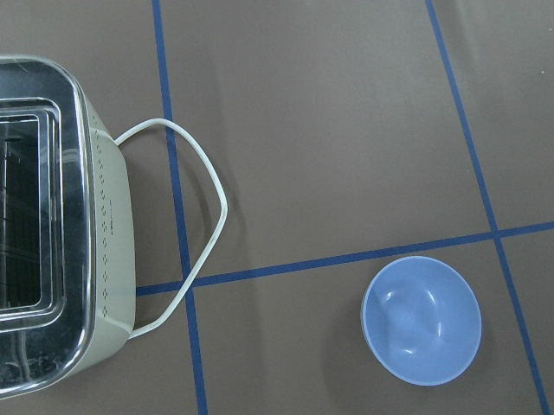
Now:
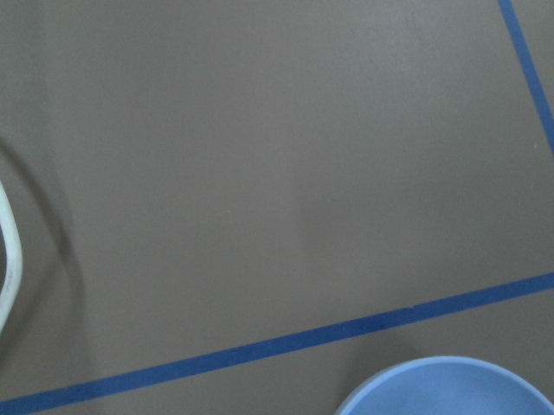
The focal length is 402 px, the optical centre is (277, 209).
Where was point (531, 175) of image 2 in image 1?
[464, 185]
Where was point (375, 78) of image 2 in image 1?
[388, 130]
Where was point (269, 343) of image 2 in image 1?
[335, 258]
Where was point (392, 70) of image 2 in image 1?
[397, 127]
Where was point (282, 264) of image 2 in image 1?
[341, 220]
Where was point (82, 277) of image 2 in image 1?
[244, 220]
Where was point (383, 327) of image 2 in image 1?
[389, 253]
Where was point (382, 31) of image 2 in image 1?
[393, 106]
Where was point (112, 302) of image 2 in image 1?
[259, 233]
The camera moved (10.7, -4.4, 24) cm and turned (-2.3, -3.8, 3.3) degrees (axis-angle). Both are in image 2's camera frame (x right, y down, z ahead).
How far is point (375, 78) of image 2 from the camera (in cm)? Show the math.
In image 1: (388, 130)
Lens distortion: small
Corrected for the turn = (388, 130) rotated by (2.3, 3.8, -3.3) degrees = (413, 104)
Disparity in x = 413 - 375 = 38 px
Pixels from centre = 413 - 277 = 136 px
Depth = (focal length * move right - pixels from centre * move ahead) / disparity = (402 * 10.7 - 136 * 24) / 38 = (4301.4 - 3264) / 38 = 1037.4 / 38 = 27.3 cm
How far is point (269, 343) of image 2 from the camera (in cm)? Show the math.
In image 1: (335, 258)
Lens distortion: small
Corrected for the turn = (335, 258) rotated by (2.3, 3.8, -3.3) degrees = (365, 238)
Disparity in y = 238 - 343 = -105 px
Pixels from centre = 238 - 209 = 29 px
Depth = (focal length * move down - pixels from centre * move ahead) / disparity = (402 * (-4.4) - 29 * 24) / (-105) = (-1768.8 - 696) / (-105) = -2464.8 / (-105) = 23.5 cm
